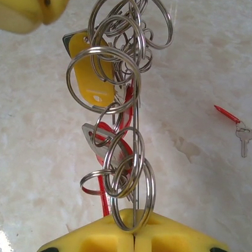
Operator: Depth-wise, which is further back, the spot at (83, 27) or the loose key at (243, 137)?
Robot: the spot at (83, 27)
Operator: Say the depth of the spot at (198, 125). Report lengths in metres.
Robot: 0.372 metres
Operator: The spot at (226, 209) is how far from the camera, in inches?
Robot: 11.5 inches
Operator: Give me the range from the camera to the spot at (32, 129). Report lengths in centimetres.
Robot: 37.8 centimetres
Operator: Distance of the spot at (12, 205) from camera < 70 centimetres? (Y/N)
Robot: Y
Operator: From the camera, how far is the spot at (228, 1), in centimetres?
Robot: 60.2 centimetres
